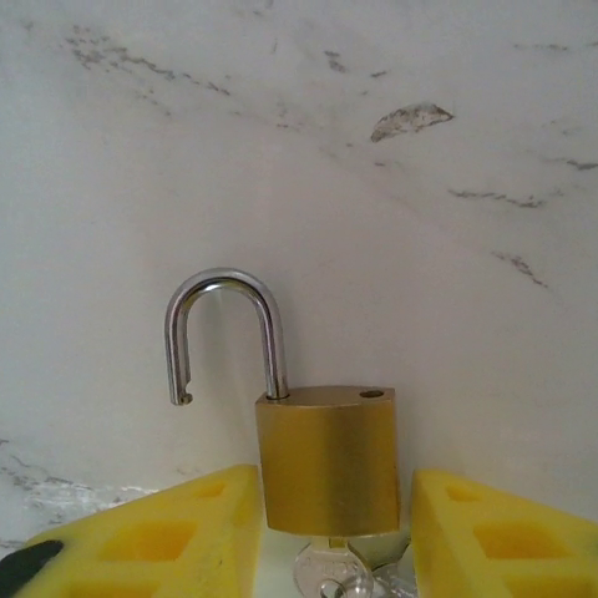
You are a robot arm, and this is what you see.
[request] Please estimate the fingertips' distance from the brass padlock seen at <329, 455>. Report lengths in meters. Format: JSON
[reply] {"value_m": 0.013}
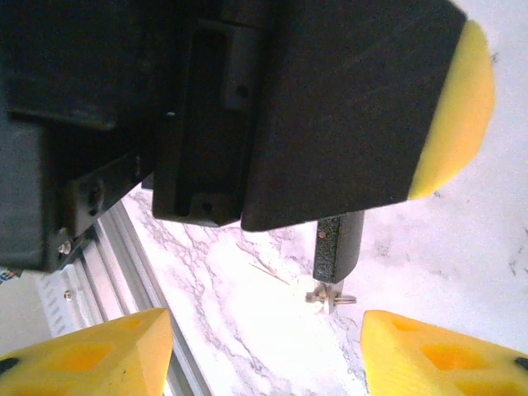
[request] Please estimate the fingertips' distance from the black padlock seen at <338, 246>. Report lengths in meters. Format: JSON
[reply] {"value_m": 0.031}
